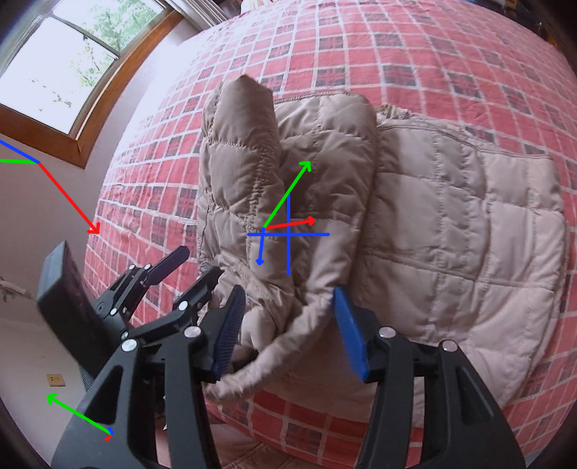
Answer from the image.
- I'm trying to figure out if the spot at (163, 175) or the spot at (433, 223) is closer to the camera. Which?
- The spot at (433, 223), it seems.
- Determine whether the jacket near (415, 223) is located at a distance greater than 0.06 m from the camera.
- yep
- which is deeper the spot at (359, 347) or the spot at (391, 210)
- It would be the spot at (391, 210).
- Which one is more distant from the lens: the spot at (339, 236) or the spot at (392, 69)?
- That would be the spot at (392, 69).
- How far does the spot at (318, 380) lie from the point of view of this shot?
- Around 0.15 m.
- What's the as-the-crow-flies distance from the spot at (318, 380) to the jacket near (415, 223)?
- My estimate is 0.15 m.
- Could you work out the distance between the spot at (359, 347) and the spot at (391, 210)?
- Approximately 0.12 m.
